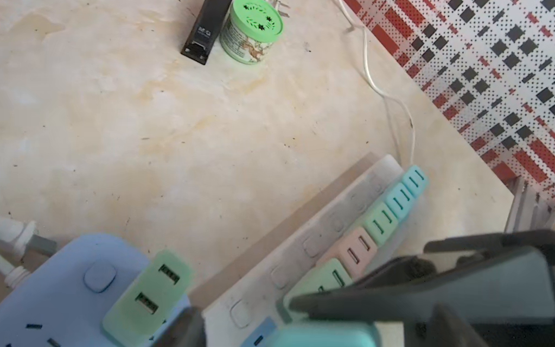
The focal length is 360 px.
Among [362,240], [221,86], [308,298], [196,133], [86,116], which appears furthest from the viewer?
[221,86]

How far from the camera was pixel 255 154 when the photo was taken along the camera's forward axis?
1.309 ft

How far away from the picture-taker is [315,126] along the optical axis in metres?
0.46

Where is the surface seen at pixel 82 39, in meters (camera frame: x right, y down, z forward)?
(-0.189, -0.125, 0.366)

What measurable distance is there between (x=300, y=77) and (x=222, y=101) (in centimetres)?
13.4

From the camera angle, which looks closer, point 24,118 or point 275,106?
point 24,118

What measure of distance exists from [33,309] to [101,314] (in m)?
0.03

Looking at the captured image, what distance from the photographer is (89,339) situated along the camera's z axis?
0.794 feet

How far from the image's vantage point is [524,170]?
0.66 meters

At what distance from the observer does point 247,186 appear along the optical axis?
376 millimetres

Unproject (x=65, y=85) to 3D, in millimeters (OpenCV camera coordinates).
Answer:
(-185, -75, 338)

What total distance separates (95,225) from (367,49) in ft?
1.50

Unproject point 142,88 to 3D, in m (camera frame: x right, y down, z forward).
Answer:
(-0.132, -0.081, 0.373)

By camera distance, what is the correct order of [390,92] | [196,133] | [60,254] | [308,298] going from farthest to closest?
[390,92] → [196,133] → [60,254] → [308,298]

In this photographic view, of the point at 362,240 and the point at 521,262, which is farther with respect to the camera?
the point at 362,240

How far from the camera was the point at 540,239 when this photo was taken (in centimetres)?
13.0

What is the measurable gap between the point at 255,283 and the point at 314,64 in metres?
0.33

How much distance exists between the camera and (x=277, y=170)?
0.40 meters

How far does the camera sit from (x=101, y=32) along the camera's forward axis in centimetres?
38.2

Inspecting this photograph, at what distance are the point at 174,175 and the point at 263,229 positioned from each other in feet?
0.31

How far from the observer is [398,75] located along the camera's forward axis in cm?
63.1

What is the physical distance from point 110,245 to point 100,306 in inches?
1.39
